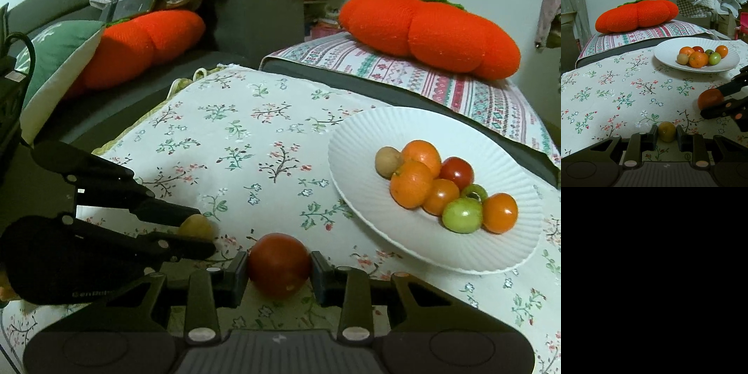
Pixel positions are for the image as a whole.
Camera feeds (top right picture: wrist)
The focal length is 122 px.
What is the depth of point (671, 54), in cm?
29.5
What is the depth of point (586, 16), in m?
1.109
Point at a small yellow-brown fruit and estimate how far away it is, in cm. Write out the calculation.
Position in the image: (667, 133)
Edges: (666, 121), (666, 142)
Span in the image = 142 - 121 = 21 px
Actual span: about 2.7 cm
Depth = focal length * actual span / span in the image = 122 * 2.7 / 21 = 15.7 cm
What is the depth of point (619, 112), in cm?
19.1
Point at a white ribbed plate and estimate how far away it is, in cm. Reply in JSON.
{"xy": [665, 54], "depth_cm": 28.4}
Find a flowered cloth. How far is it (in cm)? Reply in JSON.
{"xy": [613, 90], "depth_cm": 23.3}
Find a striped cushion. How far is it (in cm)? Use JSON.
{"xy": [641, 36], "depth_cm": 36.6}
